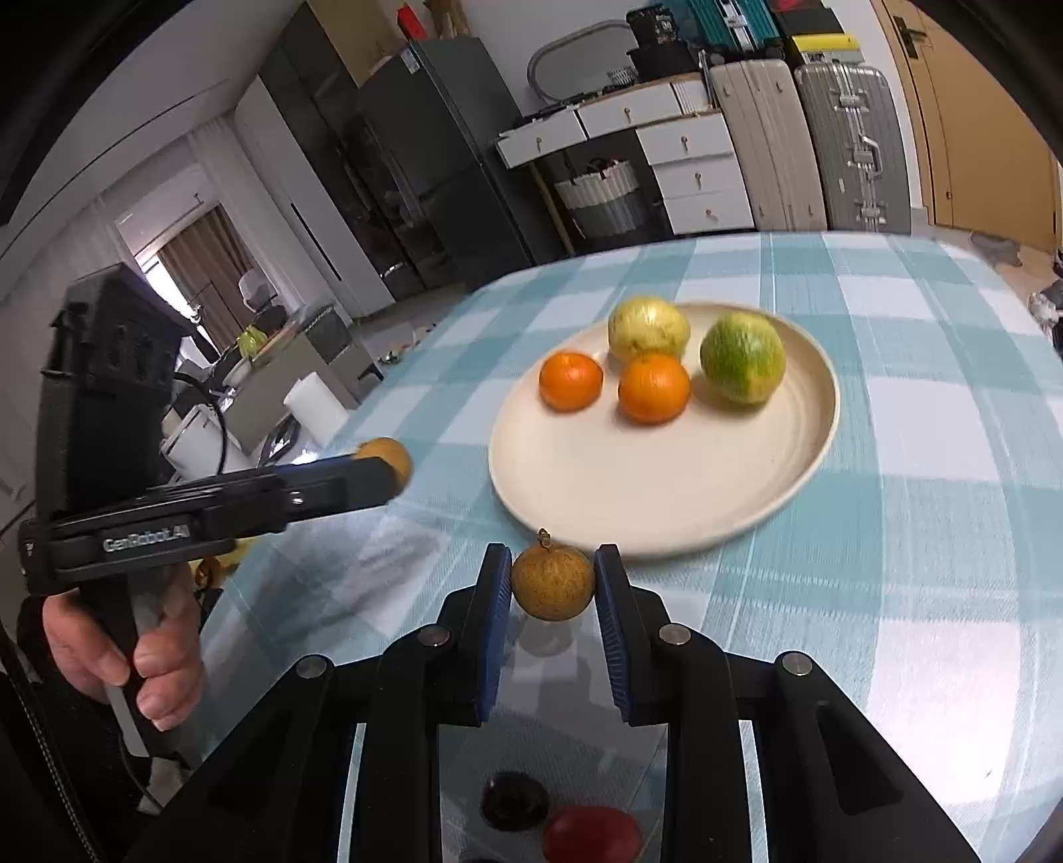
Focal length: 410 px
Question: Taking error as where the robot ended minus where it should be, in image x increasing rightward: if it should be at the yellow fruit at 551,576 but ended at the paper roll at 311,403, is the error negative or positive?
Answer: negative

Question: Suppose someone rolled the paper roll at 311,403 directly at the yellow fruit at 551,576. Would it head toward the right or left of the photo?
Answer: right

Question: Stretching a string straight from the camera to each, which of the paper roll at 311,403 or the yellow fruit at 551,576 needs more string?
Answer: the paper roll

